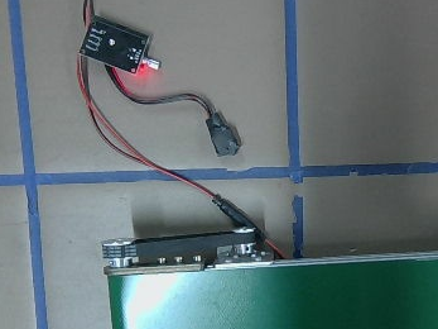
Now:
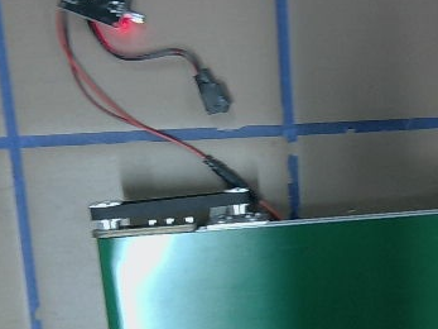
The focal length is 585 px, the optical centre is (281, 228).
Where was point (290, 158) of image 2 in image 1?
[296, 199]
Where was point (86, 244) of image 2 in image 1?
[96, 278]
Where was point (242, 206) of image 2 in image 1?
[249, 246]
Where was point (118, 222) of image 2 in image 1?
[129, 260]
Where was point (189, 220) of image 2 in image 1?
[198, 259]
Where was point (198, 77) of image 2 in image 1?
[210, 121]
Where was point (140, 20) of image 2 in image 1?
[157, 67]
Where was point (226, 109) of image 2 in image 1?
[235, 151]
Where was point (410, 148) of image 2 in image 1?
[411, 192]
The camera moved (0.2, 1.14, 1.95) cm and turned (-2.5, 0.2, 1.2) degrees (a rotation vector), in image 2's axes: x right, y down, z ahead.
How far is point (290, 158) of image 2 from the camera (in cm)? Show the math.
In image 1: (296, 199)
Lens distortion: small
With the camera's turn undone = (296, 199) rotated by (2.5, -0.2, -1.2) degrees = (293, 173)
Shift in y = 173 - 158 = 15 px
Pixels from centre = 173 - 228 = -55 px
Depth = (focal length * move down - pixels from centre * move ahead) / shift = (585 * 1.14 - (-55) * 1.95) / 15 = (666.9 - (-107.25)) / 15 = 774.15 / 15 = 51.6 cm
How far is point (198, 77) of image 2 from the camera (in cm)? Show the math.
In image 1: (210, 121)
Lens distortion: small
With the camera's turn undone = (210, 121) rotated by (2.5, -0.2, -1.2) degrees = (205, 96)
Shift in y = 96 - 77 = 19 px
Pixels from centre = 96 - 228 = -132 px
Depth = (focal length * move down - pixels from centre * move ahead) / shift = (585 * 1.14 - (-132) * 1.95) / 19 = (666.9 - (-257.4)) / 19 = 924.3 / 19 = 48.6 cm
